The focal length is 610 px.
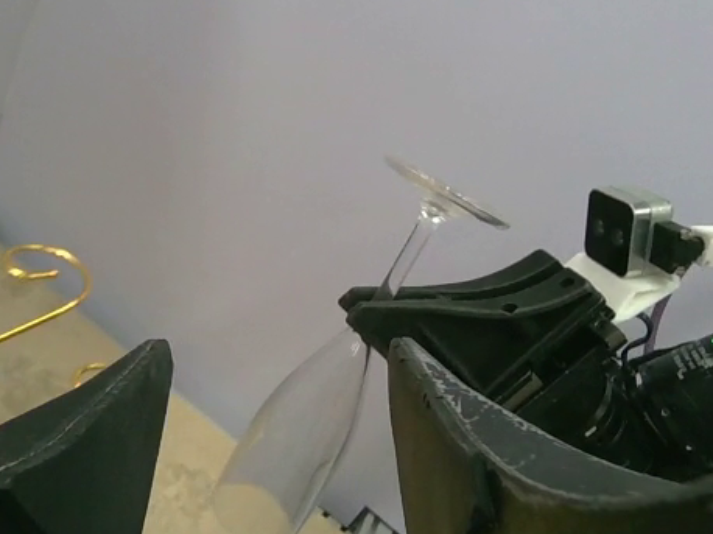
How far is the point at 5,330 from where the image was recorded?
0.722 metres

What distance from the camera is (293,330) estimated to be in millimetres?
771

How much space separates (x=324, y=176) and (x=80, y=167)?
35.5cm

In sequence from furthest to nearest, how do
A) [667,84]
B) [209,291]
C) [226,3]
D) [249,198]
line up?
[209,291], [249,198], [226,3], [667,84]

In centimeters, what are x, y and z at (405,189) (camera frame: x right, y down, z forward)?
(5.4, -8.8, 68.6)

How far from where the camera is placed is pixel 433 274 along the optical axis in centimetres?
72.8

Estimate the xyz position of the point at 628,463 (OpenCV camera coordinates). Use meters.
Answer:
(0.149, 0.108, 0.345)

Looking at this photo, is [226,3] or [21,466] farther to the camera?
[226,3]

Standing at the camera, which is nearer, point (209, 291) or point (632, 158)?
point (632, 158)

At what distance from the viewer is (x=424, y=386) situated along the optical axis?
11.1cm

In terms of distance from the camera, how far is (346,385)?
31.6 centimetres

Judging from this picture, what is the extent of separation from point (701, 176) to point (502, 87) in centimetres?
21.8

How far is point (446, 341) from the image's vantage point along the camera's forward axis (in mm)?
306

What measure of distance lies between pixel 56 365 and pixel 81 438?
728 millimetres

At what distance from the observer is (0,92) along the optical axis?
793 mm

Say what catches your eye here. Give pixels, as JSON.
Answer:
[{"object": "held glass", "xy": [313, 439]}]

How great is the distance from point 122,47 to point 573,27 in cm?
52.4

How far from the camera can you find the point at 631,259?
31.9cm
